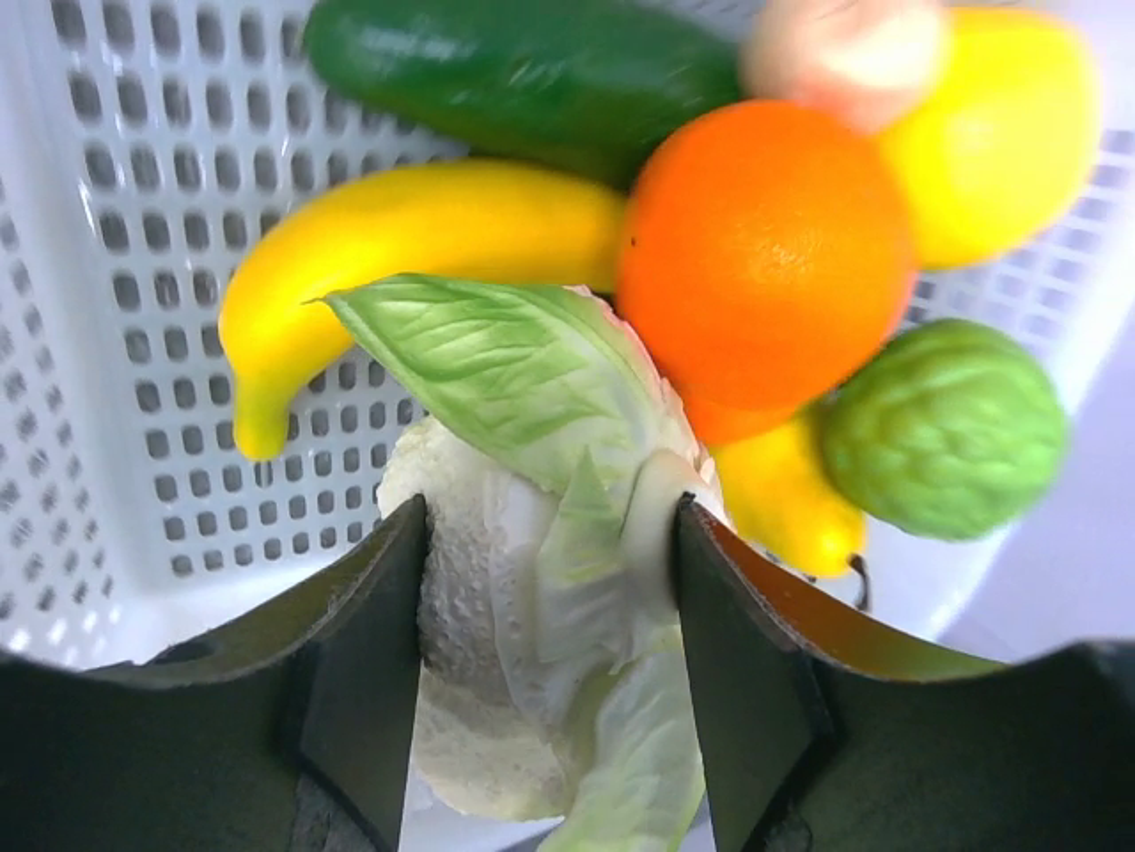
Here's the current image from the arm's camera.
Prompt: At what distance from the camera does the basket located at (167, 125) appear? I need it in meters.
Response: About 0.173 meters.

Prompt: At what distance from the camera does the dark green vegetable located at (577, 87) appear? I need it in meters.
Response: About 0.176 meters.

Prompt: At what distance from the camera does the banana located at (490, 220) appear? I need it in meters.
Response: About 0.184 meters.

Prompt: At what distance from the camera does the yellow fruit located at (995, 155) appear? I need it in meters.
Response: About 0.188 meters.

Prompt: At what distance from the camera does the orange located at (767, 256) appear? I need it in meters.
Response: About 0.152 meters.

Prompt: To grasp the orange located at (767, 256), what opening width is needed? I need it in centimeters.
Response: Probably around 7.0 centimeters.

